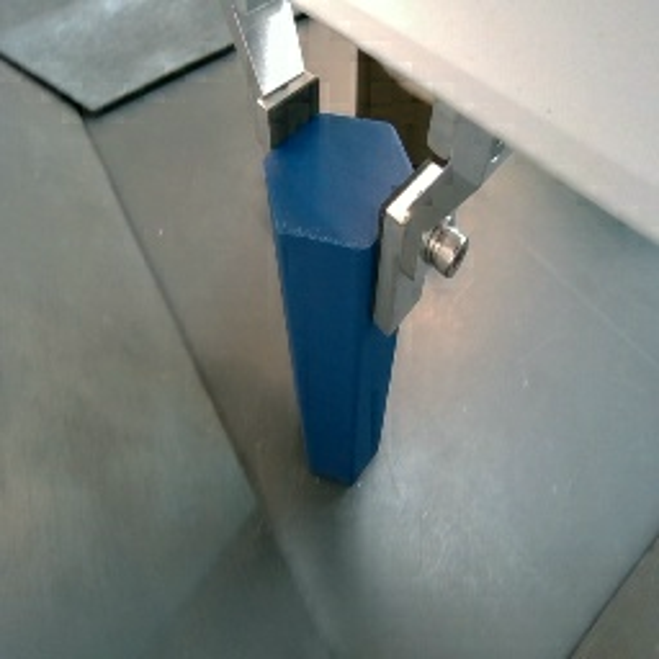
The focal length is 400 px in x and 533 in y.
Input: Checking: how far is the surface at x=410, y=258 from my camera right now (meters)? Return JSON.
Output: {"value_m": 0.11}
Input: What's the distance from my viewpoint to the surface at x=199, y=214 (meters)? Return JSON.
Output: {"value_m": 0.34}
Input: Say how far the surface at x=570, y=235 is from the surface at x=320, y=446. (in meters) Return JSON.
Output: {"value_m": 0.25}
